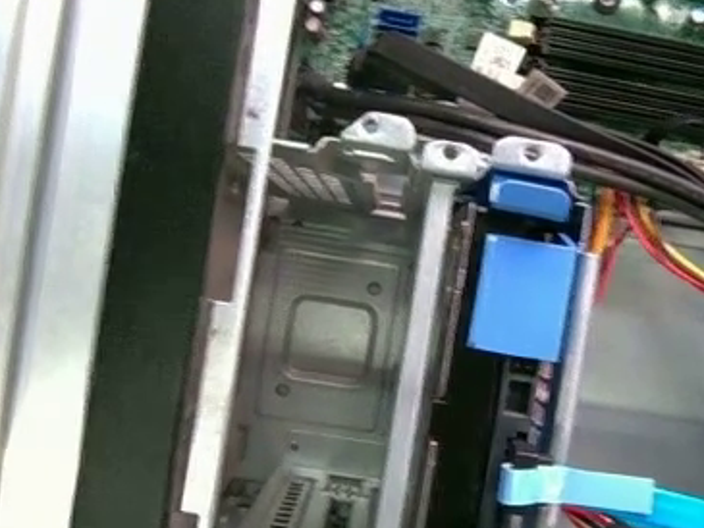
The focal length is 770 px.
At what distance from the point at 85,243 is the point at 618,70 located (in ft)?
0.752

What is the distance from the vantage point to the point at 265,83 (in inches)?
6.33

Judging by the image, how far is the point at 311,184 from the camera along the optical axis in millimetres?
248

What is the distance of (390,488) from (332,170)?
83mm

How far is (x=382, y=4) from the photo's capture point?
31.0cm

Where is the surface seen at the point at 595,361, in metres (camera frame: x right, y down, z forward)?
(0.106, 0.042, 0.321)

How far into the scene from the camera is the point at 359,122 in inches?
6.68

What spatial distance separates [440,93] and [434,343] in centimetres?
10.5

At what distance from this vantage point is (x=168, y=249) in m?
0.154

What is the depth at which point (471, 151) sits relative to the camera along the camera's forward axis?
16.7 cm

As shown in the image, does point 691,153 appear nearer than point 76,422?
No

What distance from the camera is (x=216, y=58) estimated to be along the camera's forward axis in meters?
0.154

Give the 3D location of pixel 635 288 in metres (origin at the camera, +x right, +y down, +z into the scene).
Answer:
(0.124, 0.010, 0.322)

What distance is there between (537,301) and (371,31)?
0.177 meters

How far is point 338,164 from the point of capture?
197 millimetres

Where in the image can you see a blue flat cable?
(631, 501)

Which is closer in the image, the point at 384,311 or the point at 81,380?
the point at 81,380

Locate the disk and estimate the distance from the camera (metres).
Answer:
(519,291), 0.167 metres

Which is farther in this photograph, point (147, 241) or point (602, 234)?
point (602, 234)
